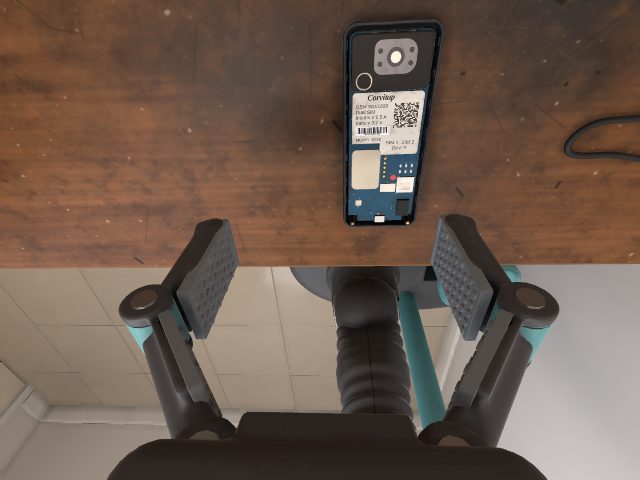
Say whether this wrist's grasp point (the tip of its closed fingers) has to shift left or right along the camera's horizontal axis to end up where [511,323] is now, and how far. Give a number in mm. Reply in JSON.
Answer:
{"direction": "right", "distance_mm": 48}

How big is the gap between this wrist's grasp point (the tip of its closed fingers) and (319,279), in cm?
67.2

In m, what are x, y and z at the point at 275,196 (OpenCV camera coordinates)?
(-0.032, -0.031, 0.226)

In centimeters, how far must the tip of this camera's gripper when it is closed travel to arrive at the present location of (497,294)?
6.4

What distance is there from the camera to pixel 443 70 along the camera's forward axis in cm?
17.6

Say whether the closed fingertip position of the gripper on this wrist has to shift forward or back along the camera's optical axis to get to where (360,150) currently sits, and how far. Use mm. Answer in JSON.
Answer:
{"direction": "forward", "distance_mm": 60}

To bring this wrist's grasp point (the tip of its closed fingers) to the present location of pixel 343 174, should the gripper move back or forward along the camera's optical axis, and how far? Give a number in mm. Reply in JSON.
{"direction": "forward", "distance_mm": 69}

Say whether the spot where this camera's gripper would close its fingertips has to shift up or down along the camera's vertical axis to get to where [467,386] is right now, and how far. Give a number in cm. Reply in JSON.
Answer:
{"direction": "down", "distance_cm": 3.1}

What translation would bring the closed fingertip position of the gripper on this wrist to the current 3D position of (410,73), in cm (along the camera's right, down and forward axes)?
(4.3, -9.1, 3.4)

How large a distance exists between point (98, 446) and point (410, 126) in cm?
243.2

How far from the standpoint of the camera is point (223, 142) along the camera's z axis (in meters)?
0.205

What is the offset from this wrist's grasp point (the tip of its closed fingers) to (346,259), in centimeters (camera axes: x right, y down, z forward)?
(1.6, 1.4, 12.0)

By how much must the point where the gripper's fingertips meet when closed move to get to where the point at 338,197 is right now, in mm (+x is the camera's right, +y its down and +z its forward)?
(8, -32, 88)

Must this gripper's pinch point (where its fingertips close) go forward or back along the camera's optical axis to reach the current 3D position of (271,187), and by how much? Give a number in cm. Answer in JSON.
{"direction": "forward", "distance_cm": 8.6}

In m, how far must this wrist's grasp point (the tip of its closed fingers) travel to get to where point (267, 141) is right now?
0.101

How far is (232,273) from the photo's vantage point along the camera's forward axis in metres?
0.138

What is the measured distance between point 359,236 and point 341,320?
0.343m

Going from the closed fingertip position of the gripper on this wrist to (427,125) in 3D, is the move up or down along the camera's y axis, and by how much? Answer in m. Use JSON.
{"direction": "up", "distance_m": 0.069}

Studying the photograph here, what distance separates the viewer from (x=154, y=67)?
0.594ft

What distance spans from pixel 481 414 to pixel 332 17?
0.598 feet
